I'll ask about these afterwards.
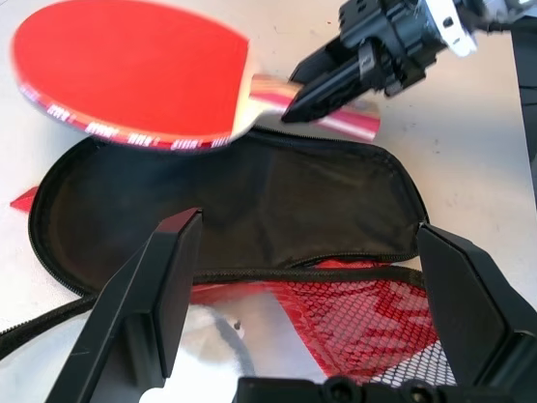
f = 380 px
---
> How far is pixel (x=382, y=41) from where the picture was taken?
around 0.237 m
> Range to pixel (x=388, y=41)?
around 0.236 m
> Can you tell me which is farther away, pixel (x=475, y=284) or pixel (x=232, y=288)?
pixel (x=232, y=288)
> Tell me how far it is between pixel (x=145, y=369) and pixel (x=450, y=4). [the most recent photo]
around 0.229 m
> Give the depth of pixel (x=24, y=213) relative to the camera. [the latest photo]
around 0.283 m
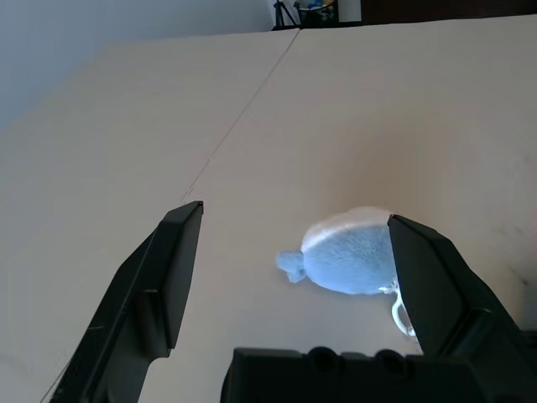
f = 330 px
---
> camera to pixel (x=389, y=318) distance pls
around 0.256 m
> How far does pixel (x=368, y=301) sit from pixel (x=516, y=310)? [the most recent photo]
around 0.105 m
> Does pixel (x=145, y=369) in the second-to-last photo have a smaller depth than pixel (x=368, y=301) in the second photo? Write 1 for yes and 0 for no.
1
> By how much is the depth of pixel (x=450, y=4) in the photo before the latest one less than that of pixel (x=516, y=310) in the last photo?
0.035 m
